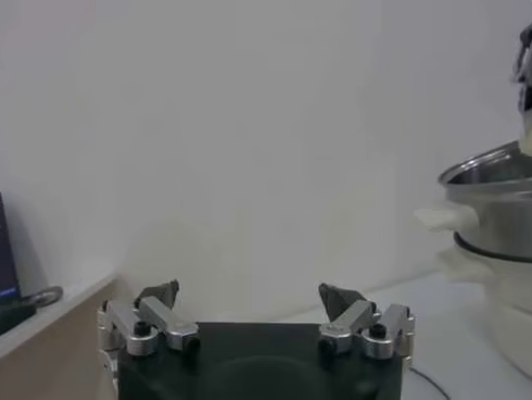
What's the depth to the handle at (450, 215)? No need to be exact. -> Approx. 14 in.
